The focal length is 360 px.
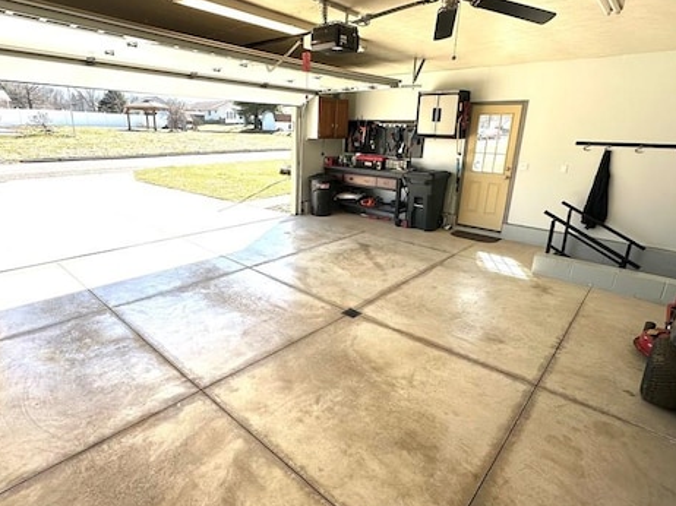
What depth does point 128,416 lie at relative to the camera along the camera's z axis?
2171mm

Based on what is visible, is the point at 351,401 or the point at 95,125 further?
the point at 95,125

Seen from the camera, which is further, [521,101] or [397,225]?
[397,225]

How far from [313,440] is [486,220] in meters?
5.50

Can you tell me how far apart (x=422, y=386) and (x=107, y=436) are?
1979mm

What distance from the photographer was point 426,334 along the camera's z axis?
327 cm

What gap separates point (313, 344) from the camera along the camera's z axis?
3.02m

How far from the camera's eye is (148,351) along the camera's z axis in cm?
280

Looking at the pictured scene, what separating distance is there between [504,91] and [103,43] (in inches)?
222

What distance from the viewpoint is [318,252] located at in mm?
5295

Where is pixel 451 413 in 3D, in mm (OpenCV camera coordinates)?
(711, 1011, 2381)

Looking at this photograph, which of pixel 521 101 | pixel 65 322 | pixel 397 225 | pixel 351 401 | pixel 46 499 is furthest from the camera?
pixel 397 225

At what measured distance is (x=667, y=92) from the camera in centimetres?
471

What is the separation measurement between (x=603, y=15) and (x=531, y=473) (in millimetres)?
3814

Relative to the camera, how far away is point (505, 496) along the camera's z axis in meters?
1.85

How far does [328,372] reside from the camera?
2688mm

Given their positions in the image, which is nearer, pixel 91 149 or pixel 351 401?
pixel 351 401

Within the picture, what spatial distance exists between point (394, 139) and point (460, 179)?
5.26 feet

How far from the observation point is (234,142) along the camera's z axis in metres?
18.2

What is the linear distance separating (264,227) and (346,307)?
10.8 feet

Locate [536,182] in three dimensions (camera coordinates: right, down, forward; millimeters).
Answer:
(3144, -1148, 5913)

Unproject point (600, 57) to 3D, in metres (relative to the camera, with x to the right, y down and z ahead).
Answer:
(3.56, -2.67, 5.03)

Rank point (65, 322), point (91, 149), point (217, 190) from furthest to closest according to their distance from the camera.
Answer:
1. point (91, 149)
2. point (217, 190)
3. point (65, 322)
